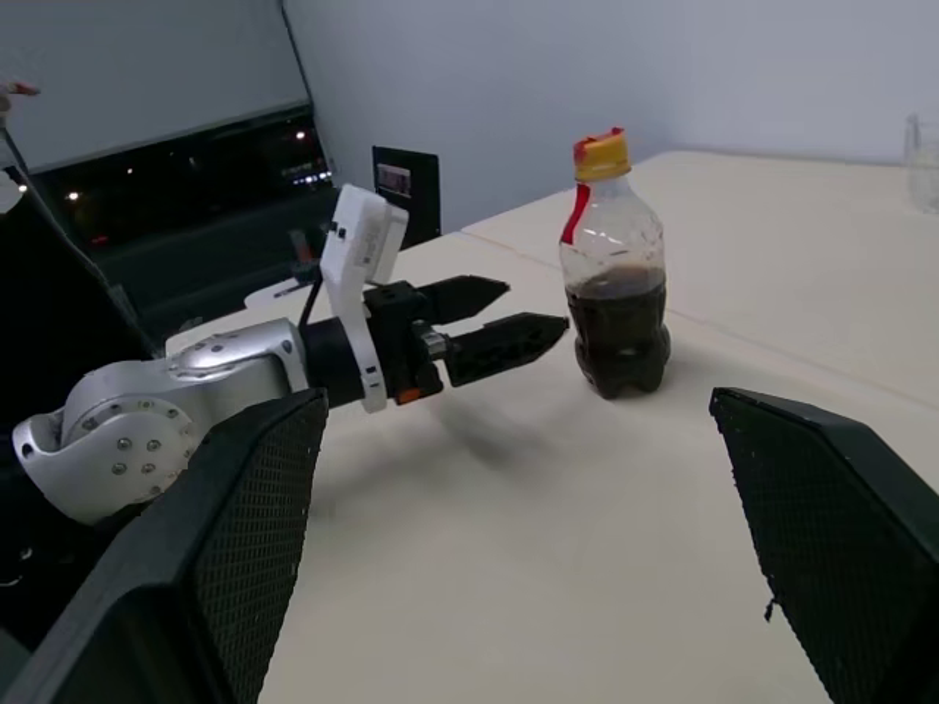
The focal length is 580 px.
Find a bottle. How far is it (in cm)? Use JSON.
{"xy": [611, 238], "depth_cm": 33.0}
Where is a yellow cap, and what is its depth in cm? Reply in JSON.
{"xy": [602, 157], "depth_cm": 31.8}
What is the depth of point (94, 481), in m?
0.256
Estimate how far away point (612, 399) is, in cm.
37.6
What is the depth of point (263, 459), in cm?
7.3
